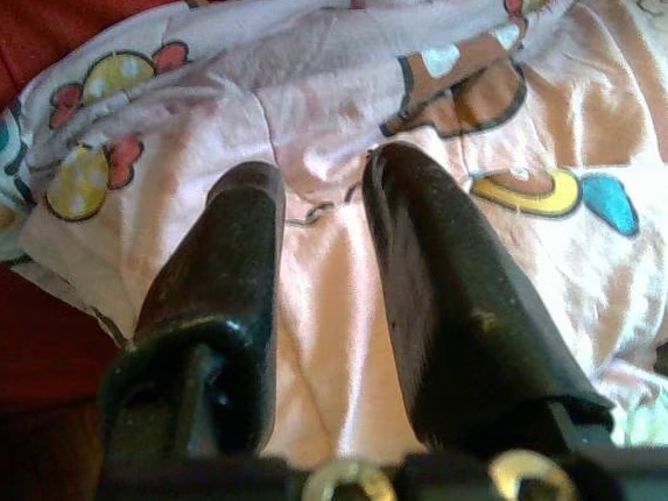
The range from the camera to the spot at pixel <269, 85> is thirty-six centimetres.
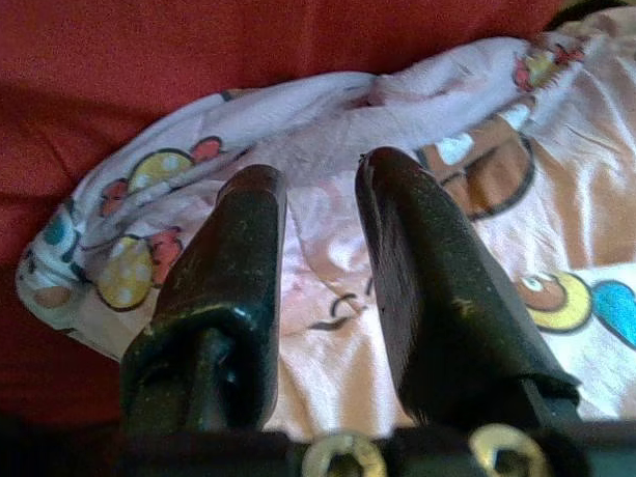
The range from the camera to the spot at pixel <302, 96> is forty-one centimetres.
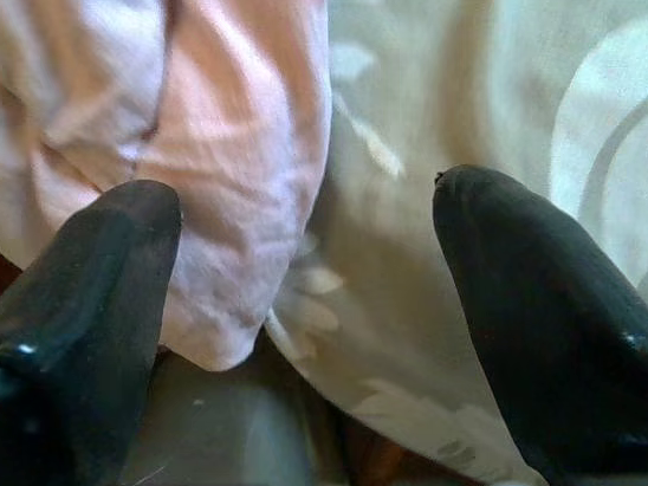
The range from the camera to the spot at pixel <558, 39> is eleven centimetres.
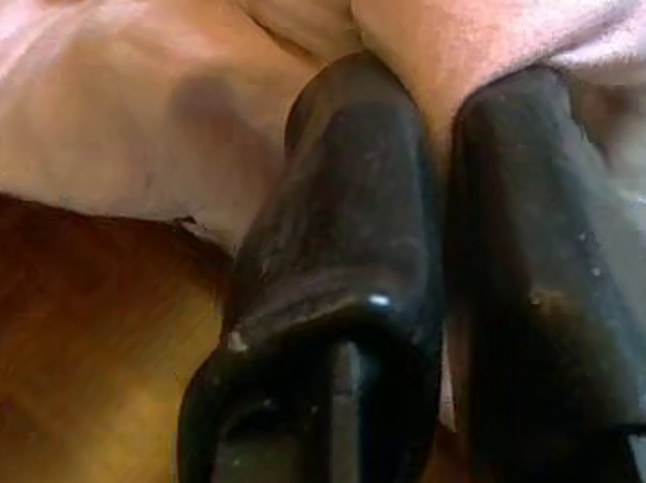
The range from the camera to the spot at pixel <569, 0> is seven centimetres.
